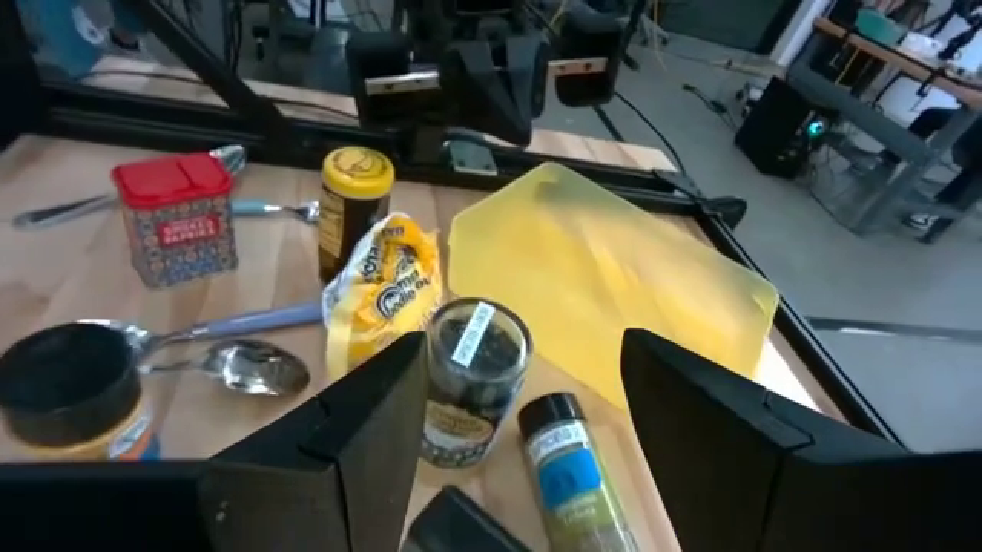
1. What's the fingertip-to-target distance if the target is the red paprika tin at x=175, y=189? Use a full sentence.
Distance from the claw tips to the red paprika tin at x=175, y=189 is estimated at 12.3 inches.
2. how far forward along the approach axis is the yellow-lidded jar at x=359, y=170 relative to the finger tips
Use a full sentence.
Ignoring sideways offset, the yellow-lidded jar at x=359, y=170 is ahead of the fingertips along the approach axis by 9.9 inches.
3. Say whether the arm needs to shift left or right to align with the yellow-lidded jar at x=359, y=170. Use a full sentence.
Relative to the gripper, the yellow-lidded jar at x=359, y=170 is on the left.
